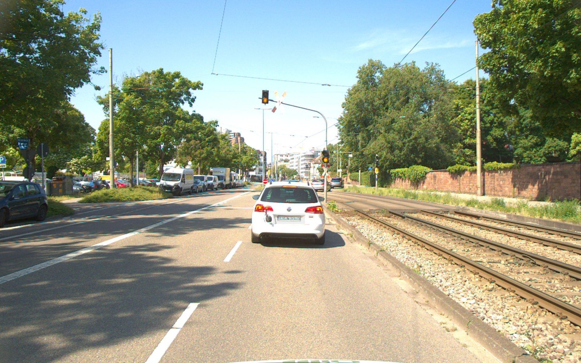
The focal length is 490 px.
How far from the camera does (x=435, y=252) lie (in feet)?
34.7

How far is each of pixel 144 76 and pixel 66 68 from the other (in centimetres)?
2154

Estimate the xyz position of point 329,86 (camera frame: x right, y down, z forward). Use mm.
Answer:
(1655, -4256, 23711)

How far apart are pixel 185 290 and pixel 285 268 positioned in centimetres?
225

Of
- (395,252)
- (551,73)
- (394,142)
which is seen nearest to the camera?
(395,252)

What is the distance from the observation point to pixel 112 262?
8700 millimetres

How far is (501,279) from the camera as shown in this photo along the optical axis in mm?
7463

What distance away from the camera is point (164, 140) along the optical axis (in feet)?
159

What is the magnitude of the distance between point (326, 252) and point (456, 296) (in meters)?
4.15

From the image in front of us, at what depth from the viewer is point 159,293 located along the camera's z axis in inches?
254

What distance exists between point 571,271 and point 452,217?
10.7 metres

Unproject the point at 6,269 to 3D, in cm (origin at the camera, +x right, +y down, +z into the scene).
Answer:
(-469, 140, 793)

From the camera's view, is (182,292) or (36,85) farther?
(36,85)

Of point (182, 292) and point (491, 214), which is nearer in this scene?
point (182, 292)

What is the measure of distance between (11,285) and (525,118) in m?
26.4

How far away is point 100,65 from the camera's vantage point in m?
23.6

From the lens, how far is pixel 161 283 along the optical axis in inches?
274

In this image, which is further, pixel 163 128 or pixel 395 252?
pixel 163 128

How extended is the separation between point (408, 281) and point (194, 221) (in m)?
10.8

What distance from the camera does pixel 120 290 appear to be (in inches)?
256

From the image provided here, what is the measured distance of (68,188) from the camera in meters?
43.2

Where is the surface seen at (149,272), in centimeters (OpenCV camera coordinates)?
(-234, 144, 787)

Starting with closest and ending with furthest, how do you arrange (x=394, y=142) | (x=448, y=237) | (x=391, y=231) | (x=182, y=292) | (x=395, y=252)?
(x=182, y=292) → (x=395, y=252) → (x=448, y=237) → (x=391, y=231) → (x=394, y=142)
